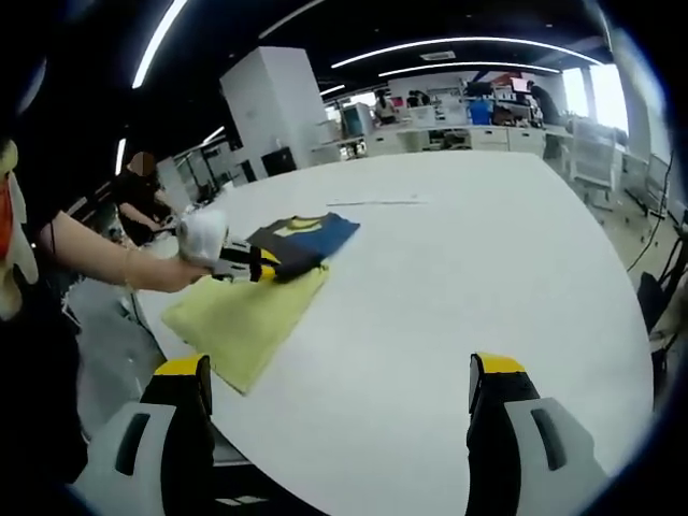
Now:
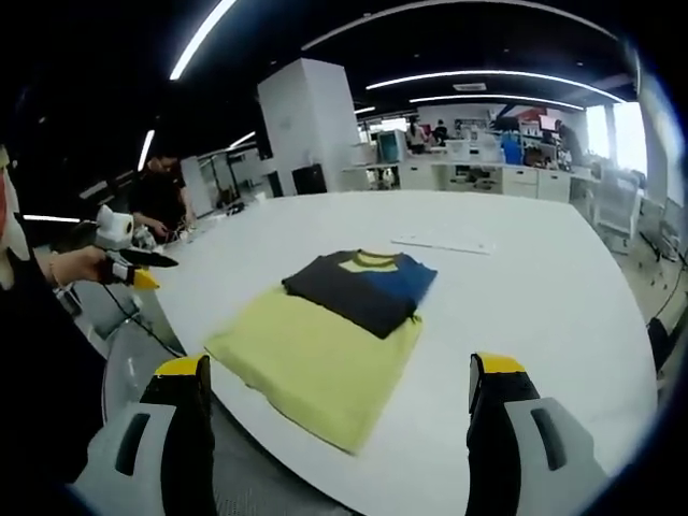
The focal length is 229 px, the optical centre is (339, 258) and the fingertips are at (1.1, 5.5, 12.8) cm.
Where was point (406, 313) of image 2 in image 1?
[315, 263]
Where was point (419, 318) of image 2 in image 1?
[327, 267]
